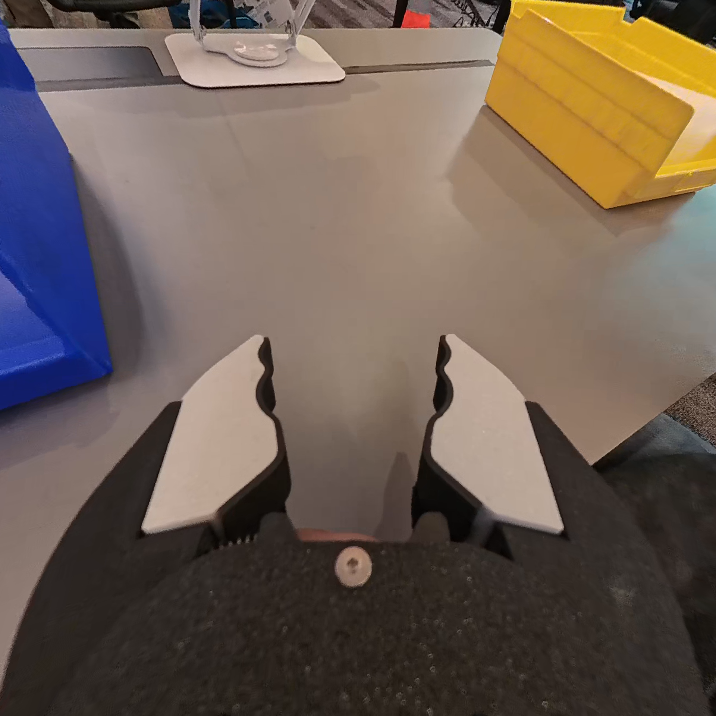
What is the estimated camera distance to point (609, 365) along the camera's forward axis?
0.242 m

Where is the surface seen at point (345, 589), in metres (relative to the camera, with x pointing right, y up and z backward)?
(-0.002, -0.036, -0.047)

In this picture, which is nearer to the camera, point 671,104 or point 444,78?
point 671,104

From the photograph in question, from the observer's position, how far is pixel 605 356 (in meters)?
0.246

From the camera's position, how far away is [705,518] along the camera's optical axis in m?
0.250

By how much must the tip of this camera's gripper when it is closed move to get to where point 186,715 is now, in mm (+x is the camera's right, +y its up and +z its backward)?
(-19, -53, 107)

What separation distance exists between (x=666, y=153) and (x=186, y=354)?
1.502 feet

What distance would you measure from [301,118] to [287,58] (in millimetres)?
165

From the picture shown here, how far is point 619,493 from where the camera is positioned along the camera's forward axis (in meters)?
0.259

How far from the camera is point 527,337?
24.6 cm

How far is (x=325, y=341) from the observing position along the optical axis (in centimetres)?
22.1

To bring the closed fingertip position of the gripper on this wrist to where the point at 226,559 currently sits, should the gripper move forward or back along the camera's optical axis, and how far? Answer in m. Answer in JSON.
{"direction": "back", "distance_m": 0.093}

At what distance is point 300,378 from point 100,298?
15.7 centimetres

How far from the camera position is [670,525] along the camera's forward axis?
0.244 m

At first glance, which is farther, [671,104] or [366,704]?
[671,104]

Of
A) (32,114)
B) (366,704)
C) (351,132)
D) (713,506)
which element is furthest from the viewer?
(351,132)

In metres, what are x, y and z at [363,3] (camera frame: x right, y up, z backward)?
(0.054, 3.312, -2.810)

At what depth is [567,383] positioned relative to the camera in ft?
0.751

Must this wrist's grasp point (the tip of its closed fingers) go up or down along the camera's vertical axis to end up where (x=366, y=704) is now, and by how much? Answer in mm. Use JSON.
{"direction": "down", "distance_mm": 52}

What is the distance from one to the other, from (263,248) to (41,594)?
0.250 m

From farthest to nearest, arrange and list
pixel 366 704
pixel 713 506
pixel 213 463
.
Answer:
pixel 713 506
pixel 213 463
pixel 366 704

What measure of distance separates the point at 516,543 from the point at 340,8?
13.429 feet

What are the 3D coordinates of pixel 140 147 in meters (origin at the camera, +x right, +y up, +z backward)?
(-0.221, 0.214, -0.306)

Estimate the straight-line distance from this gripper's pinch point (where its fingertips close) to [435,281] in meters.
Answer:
0.152

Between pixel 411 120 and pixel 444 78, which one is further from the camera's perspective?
pixel 444 78

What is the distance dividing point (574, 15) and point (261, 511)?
0.687 meters

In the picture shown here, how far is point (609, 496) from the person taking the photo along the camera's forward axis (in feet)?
0.208
